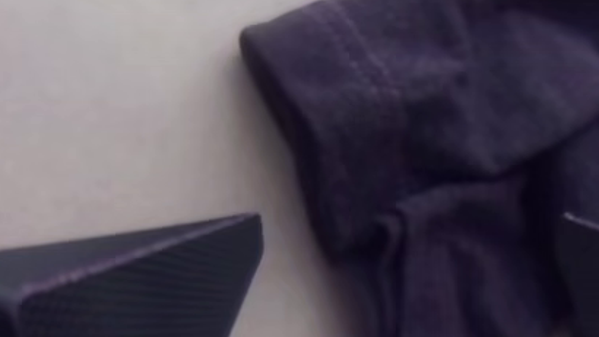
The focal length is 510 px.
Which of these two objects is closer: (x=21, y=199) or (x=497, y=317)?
(x=21, y=199)

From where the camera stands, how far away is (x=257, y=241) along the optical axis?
112mm

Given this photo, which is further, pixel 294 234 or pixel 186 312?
pixel 294 234

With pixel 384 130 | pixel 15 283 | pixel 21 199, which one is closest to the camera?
pixel 15 283

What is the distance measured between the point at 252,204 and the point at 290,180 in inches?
0.57

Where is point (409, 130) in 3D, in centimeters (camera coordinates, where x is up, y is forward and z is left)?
(1.1, 15.0, -3.3)

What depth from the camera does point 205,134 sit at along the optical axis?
0.468 feet

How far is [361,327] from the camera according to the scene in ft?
0.54

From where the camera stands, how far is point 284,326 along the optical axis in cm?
15.3

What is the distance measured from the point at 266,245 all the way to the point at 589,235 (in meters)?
0.09

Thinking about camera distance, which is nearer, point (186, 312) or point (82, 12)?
point (186, 312)

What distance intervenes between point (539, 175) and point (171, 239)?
152 millimetres

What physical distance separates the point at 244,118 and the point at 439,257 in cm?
8.1

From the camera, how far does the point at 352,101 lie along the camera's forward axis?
0.463 feet

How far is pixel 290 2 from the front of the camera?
15.5 centimetres

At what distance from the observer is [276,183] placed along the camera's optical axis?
15.3 centimetres

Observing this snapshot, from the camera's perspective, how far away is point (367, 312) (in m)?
0.16

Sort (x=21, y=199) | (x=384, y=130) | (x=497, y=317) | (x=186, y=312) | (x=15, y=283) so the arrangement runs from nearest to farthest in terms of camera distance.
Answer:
(x=15, y=283), (x=186, y=312), (x=21, y=199), (x=384, y=130), (x=497, y=317)

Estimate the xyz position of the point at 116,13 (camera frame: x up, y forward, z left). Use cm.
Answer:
(4.1, 13.0, 5.3)

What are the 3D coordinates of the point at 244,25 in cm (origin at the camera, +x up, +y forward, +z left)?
(4.2, 14.8, 1.7)

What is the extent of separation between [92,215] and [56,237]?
0.01m

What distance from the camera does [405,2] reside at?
0.501ft

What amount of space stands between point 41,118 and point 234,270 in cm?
6.7
